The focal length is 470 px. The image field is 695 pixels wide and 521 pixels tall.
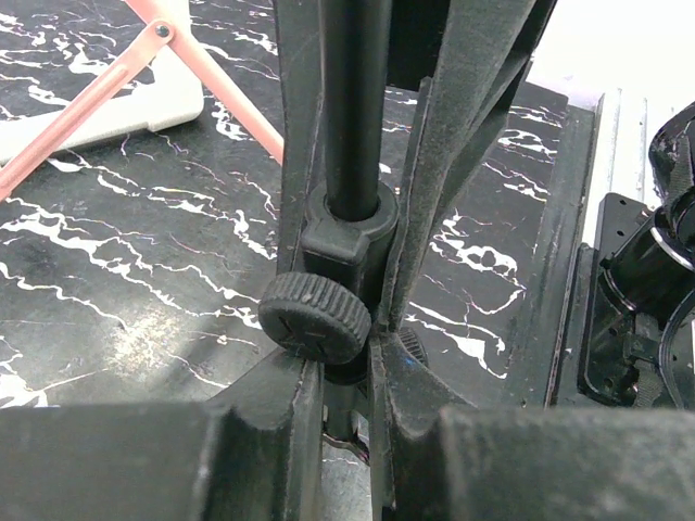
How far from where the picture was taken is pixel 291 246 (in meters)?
0.105

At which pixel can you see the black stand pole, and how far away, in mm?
(353, 99), 72 mm

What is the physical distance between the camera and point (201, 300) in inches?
11.40

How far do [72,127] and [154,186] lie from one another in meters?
0.095

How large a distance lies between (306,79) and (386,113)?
35.5 cm

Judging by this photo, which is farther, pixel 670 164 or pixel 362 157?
pixel 670 164

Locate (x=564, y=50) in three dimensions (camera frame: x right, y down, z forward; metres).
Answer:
(0.234, -0.227, 0.501)

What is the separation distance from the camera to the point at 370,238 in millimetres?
90

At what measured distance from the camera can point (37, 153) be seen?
0.833 ft

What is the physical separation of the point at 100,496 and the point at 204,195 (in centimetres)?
33.0

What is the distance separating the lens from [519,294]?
327 mm

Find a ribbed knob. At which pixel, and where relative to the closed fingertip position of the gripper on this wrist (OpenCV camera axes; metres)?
(314,318), offset (-0.006, -0.009, -0.063)

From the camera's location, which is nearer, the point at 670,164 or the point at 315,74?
the point at 315,74

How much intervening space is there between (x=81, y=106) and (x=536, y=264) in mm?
309

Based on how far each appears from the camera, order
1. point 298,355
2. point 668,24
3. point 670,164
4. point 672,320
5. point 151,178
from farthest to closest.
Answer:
point 668,24 > point 151,178 > point 672,320 > point 670,164 > point 298,355

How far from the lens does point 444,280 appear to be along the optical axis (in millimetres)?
325

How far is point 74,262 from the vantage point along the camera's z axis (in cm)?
29.3

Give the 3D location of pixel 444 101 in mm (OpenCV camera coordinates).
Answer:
(19, -32, 94)

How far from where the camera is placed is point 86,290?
28.2 cm
